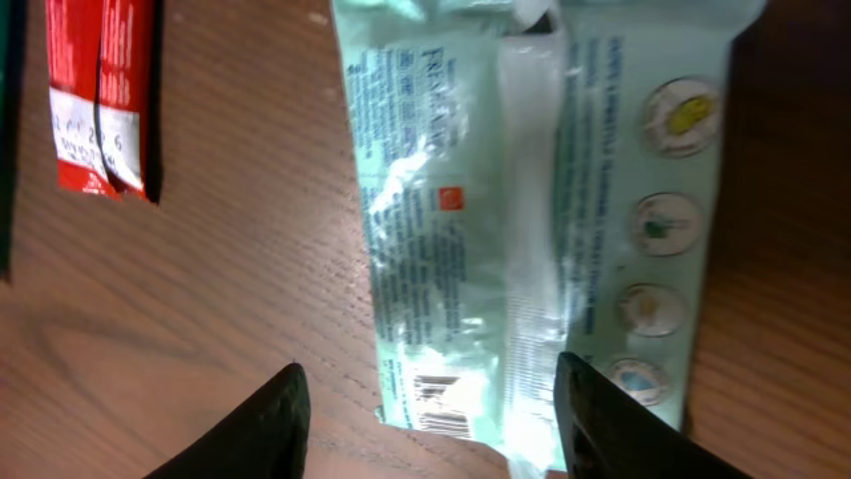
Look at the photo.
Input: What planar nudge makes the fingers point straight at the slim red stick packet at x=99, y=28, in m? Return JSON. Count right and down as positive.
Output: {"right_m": -0.089, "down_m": -0.075}
